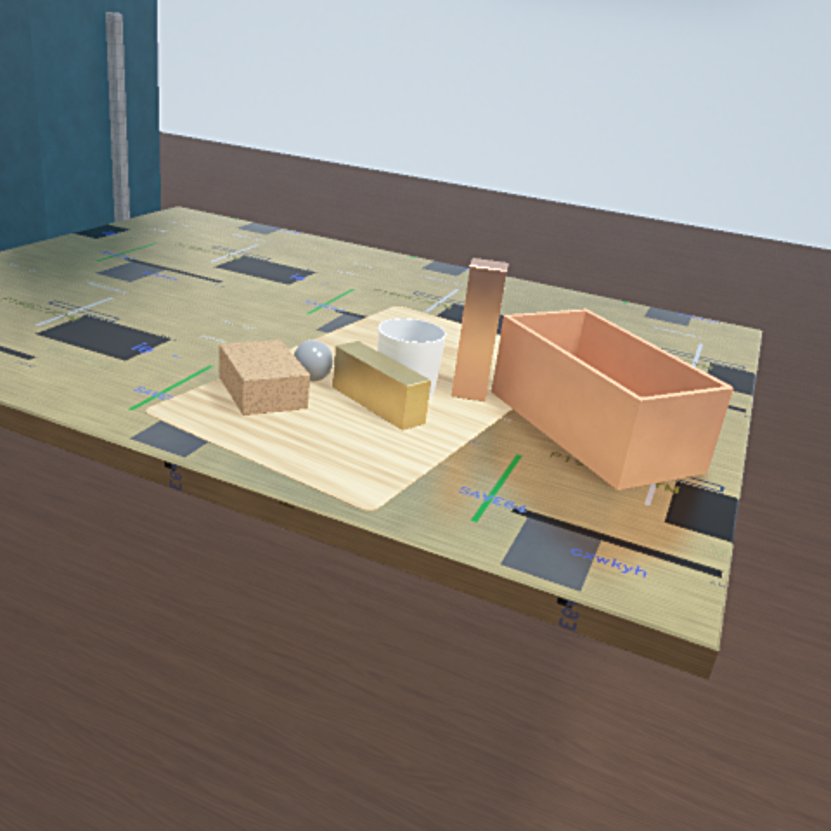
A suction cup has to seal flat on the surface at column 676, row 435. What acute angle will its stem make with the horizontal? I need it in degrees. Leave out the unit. 0
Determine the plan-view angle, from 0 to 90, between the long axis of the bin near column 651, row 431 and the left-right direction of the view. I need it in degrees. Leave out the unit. 63
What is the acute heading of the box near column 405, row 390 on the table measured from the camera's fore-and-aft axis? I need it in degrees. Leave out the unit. 45
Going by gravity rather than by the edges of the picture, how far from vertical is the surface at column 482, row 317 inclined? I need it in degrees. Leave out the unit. 0
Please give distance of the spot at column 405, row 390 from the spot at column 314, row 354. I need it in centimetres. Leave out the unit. 12
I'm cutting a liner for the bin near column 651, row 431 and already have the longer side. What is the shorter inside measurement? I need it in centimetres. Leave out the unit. 10
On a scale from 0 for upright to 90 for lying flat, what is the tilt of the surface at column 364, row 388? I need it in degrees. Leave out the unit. 0
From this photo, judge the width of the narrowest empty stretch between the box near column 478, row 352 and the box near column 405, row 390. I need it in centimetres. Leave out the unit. 7
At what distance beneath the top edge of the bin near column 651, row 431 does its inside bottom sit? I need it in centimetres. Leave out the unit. 8
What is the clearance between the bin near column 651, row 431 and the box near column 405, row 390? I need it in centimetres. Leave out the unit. 11
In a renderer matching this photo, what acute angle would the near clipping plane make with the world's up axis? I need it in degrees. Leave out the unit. 26
